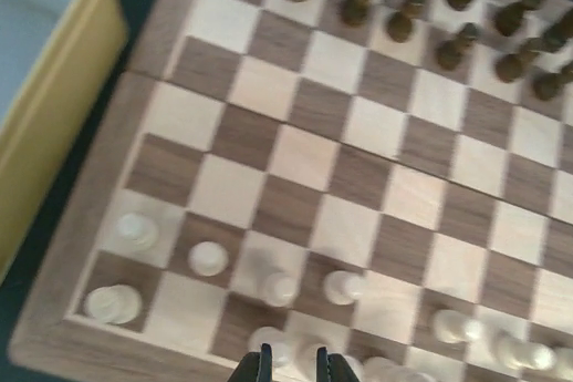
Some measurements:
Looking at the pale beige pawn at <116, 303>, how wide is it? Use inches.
0.6 in
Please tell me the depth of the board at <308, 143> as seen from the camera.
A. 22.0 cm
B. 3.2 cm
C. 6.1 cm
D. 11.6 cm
A
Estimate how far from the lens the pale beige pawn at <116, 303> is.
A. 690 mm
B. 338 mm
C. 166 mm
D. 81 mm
C
